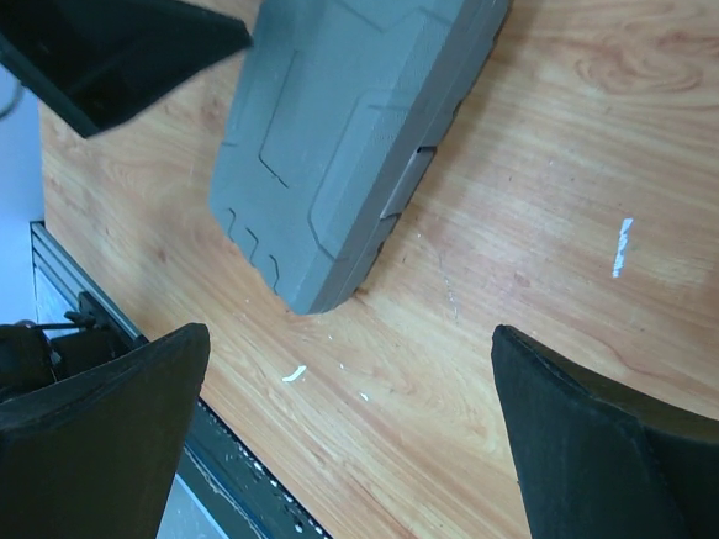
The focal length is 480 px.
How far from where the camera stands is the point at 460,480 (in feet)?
0.916

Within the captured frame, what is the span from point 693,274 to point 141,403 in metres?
0.199

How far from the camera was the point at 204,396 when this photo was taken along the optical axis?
18.71 inches

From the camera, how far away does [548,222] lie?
220 mm

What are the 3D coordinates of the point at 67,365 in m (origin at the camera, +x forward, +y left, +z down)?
(0.532, 0.323, 0.107)

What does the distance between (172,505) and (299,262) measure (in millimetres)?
458

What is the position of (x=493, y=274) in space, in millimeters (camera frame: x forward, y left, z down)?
(243, -69, 3)

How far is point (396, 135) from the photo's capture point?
0.219 m

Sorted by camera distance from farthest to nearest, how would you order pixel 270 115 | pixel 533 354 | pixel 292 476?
pixel 292 476
pixel 270 115
pixel 533 354

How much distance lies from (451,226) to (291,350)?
0.173m

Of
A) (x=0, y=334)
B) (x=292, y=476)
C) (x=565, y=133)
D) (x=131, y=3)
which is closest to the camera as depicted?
(x=131, y=3)

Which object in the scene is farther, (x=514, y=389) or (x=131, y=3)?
(x=131, y=3)

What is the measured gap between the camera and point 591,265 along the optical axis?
21.1 cm

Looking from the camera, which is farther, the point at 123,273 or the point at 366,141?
the point at 123,273

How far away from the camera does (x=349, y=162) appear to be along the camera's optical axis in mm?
230

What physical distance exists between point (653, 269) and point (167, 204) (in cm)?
40.8

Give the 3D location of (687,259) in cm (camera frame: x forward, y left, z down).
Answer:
(18.5, -13.0, -0.4)

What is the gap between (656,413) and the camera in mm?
79

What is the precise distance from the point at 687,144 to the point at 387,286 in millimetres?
166

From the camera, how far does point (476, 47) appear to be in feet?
0.689

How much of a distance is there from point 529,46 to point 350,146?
0.301 feet

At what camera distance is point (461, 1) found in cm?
18.8
